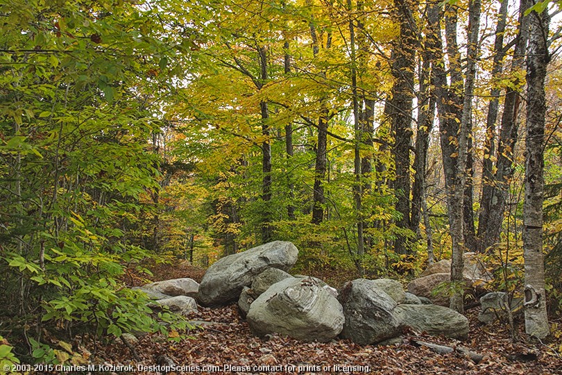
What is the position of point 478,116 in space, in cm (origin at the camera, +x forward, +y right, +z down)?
(888, 476, -171)

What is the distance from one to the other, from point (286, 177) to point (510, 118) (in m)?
6.48

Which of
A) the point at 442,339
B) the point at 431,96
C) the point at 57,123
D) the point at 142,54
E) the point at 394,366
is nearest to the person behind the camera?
the point at 142,54

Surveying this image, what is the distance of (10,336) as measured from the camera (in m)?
3.43

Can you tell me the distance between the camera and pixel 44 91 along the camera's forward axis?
3.63 meters

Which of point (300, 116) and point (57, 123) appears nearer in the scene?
point (57, 123)

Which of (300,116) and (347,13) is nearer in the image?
(347,13)

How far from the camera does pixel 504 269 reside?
584cm

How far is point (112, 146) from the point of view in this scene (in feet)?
12.6

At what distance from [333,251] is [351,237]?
804mm

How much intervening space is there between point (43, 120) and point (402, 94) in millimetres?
8688

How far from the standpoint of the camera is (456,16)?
7973mm

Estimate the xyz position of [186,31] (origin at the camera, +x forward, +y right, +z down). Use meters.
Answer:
(4.73, -1.21, -2.00)

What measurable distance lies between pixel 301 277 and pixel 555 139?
4935 mm

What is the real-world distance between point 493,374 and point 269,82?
759 cm

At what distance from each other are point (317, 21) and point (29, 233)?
4.90 meters

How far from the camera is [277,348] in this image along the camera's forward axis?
219 inches

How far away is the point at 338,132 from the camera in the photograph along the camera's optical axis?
14328 mm

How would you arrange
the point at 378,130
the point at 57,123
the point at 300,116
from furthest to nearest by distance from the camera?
the point at 378,130
the point at 300,116
the point at 57,123

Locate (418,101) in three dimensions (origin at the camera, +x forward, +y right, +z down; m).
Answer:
(9.63, 3.58, -2.26)

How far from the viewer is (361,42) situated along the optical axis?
8.55 meters

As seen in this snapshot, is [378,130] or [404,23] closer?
[404,23]

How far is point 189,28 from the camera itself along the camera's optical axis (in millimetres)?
4926
